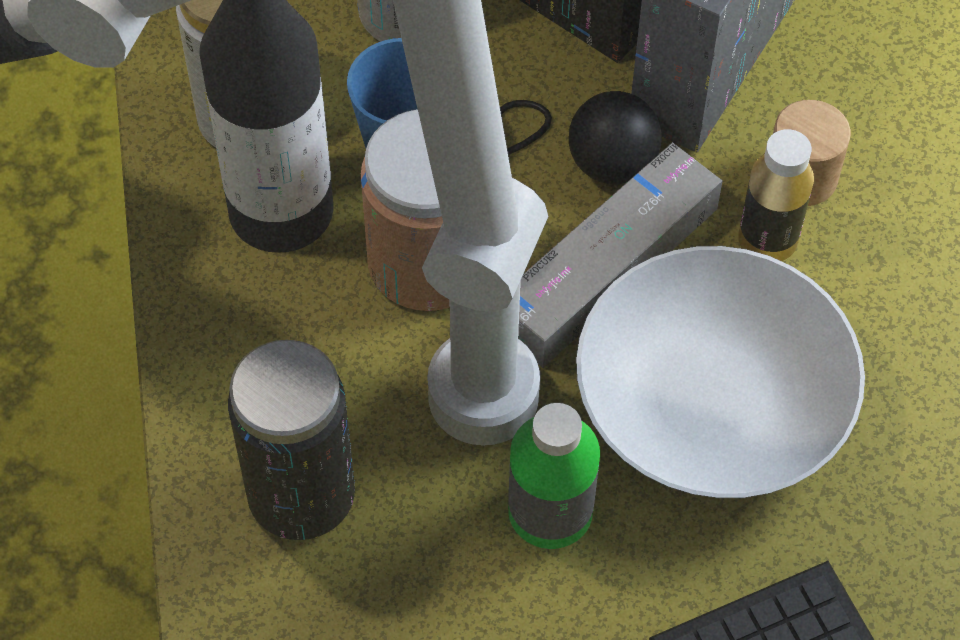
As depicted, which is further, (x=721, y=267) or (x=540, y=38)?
(x=540, y=38)

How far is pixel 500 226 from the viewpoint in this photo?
3.947ft

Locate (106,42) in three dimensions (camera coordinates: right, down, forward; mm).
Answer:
(-197, -146, 1091)

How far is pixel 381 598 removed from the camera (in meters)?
1.343

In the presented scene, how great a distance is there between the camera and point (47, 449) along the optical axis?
85.73 inches

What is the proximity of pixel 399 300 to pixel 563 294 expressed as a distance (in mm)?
117

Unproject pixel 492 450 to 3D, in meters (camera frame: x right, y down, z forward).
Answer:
(0.008, 0.088, 1.398)

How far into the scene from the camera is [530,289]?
1417 millimetres

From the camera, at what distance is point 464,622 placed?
1.335m

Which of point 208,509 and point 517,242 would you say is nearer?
point 517,242

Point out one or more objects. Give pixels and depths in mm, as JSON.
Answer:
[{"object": "ball", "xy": [614, 136], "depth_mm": 1455}]

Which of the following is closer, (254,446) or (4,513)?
(254,446)

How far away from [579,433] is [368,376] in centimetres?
21.3

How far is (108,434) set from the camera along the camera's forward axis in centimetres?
218.7

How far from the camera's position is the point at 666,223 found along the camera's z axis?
1445 mm

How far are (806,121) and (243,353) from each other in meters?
0.429

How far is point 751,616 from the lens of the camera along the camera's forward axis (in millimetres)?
1323

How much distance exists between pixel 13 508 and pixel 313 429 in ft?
3.245
